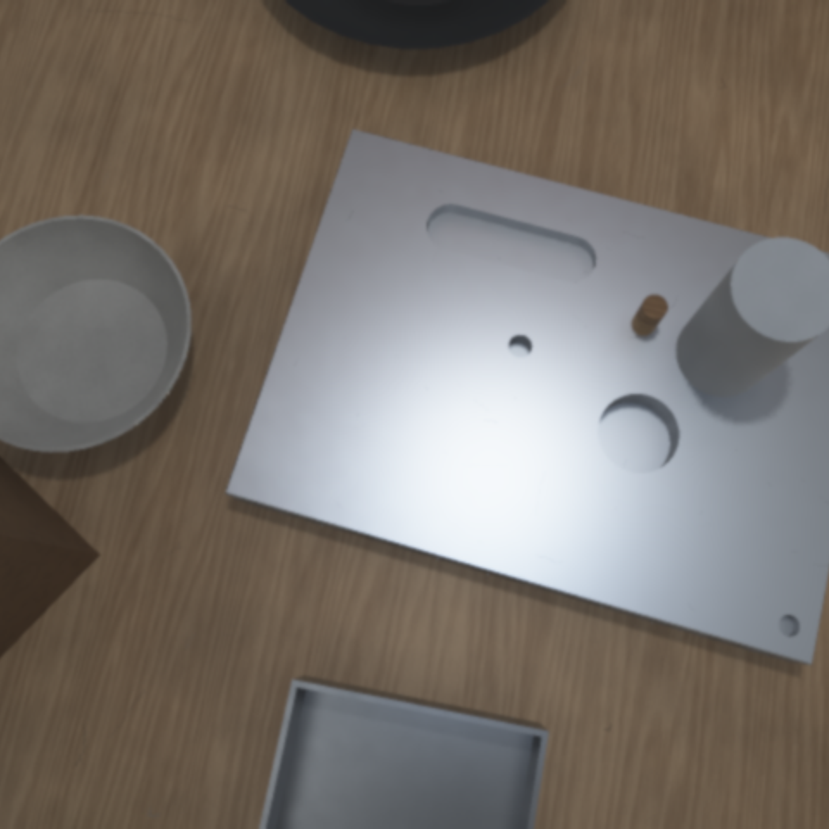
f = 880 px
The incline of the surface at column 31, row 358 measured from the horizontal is 0 deg.
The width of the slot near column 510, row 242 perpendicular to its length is 2 cm.
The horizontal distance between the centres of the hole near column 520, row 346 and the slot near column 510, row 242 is 4 cm.
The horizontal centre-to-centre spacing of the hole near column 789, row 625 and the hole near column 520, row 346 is 13 cm.
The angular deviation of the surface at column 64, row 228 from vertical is 24 deg.
